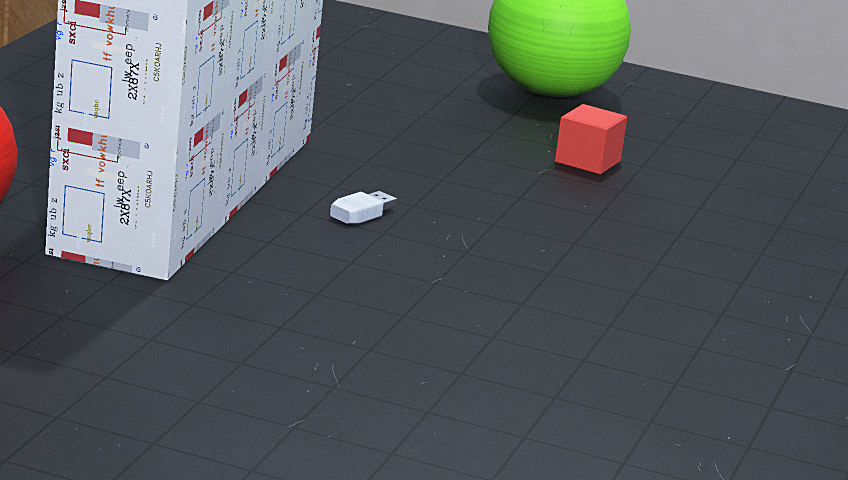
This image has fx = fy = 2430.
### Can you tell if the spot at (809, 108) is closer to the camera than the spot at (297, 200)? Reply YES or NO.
NO

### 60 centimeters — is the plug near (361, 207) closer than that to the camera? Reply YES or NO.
NO

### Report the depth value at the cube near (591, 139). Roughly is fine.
Roughly 127 centimeters.

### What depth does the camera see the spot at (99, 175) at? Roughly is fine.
The camera is 108 centimeters from the spot at (99, 175).

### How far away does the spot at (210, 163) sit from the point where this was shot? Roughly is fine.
Maybe 112 centimeters.

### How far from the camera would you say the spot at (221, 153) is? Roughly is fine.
Approximately 113 centimeters.

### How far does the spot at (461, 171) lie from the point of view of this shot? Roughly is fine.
Maybe 126 centimeters.

